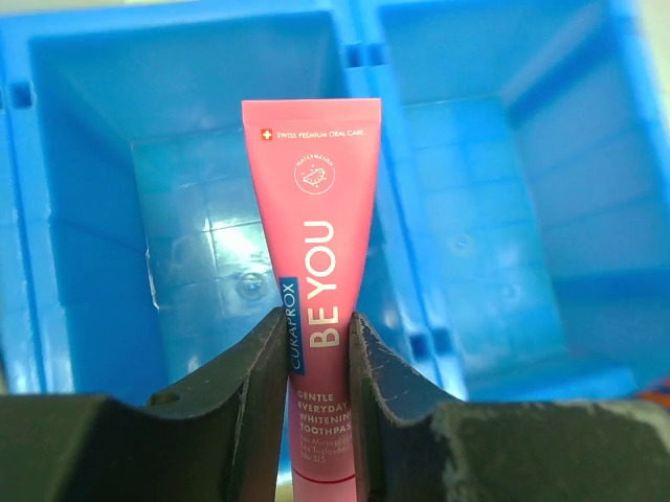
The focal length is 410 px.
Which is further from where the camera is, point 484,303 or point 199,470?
point 484,303

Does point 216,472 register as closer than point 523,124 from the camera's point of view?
Yes

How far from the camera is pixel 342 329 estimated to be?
131mm

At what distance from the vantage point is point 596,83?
23.3cm

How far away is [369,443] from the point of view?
0.248 ft

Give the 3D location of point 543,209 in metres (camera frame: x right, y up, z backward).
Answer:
(0.148, 0.033, -0.297)

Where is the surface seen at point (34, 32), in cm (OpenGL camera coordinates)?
(-12.9, 9.3, -17.0)

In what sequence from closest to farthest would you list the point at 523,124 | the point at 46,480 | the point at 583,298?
the point at 46,480
the point at 583,298
the point at 523,124

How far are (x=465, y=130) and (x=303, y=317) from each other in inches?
9.47

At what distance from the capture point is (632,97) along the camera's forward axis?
213 millimetres

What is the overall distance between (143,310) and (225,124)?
0.431ft

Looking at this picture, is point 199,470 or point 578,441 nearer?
point 578,441

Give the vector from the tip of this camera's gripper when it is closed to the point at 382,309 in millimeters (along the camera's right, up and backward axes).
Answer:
(28, -2, -48)

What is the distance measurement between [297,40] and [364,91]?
0.161 ft

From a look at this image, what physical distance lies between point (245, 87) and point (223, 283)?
124mm

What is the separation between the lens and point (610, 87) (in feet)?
0.737

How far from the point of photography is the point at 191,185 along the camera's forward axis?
278 millimetres

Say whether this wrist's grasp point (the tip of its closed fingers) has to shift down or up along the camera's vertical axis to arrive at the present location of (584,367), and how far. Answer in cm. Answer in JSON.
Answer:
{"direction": "down", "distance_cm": 5.0}

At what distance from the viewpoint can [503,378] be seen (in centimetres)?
28.5

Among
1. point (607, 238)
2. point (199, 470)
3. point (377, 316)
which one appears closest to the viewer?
point (199, 470)

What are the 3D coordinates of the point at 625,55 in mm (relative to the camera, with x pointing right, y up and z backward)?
(150, 105, -213)

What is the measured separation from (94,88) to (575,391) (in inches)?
12.34

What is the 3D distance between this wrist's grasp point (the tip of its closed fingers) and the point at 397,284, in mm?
44

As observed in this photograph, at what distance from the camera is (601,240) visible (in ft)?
0.819

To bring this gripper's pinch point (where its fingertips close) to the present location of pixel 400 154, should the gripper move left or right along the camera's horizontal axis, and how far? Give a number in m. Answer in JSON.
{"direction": "right", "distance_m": 0.035}

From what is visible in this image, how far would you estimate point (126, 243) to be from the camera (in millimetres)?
236

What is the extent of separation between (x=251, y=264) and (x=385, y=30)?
16.3cm
